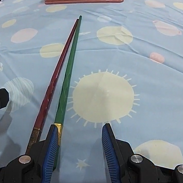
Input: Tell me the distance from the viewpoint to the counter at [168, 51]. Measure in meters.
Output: 0.191 meters.
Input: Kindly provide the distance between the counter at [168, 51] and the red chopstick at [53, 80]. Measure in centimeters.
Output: 15.3 centimeters.
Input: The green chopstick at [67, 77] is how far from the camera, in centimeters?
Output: 17.3 centimeters.
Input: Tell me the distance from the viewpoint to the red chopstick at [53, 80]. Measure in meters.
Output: 0.172 meters.
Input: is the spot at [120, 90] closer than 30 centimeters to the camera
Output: Yes.
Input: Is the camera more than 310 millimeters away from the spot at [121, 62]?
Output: No.
